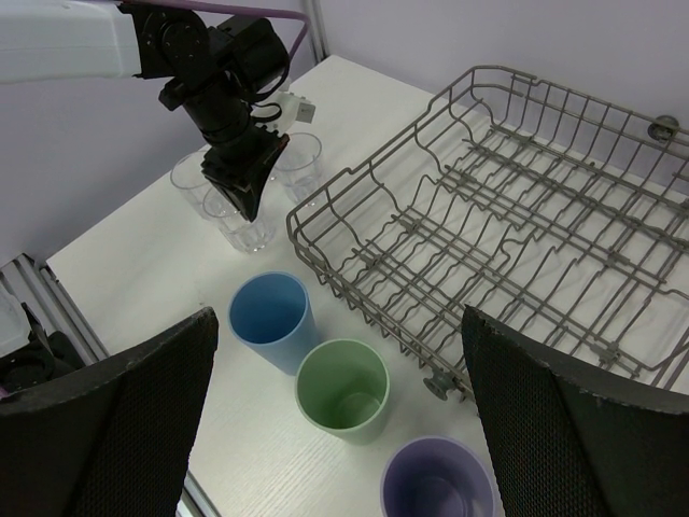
Tell me the distance from the camera to the blue cup. Tell me briefly.
The camera is separated from the blue cup by 49.9cm.
How far am I from the purple tumbler, measured at the fingertips? Answer in a sentence.
The straight-line distance between the gripper tips and the purple tumbler is 35.8cm.
Which direction, left or right, aligns the end effector with the blue cup? Answer in a sentence.
To grasp the blue cup, the jaws have to slide left.
